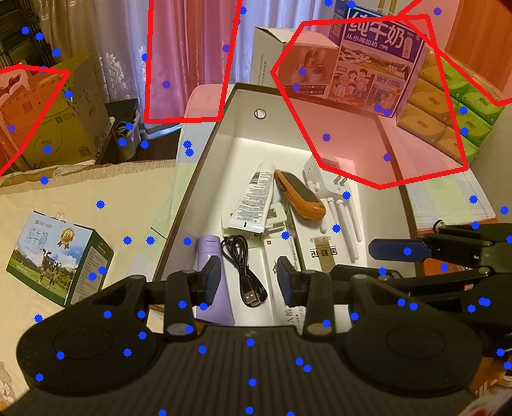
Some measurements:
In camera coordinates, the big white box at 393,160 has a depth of two hundred eighty-five millimetres.
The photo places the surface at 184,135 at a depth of four hundred forty-five millimetres.
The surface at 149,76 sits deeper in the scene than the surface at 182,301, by one thousand one hundred seventy-seven millimetres.
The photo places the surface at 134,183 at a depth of seven hundred eleven millimetres.
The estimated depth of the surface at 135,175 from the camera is seven hundred thirty millimetres.
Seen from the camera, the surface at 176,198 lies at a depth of three hundred fifty-four millimetres.
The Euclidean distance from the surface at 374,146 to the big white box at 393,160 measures seventy-three millimetres.
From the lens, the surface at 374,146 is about three hundred forty-nine millimetres away.
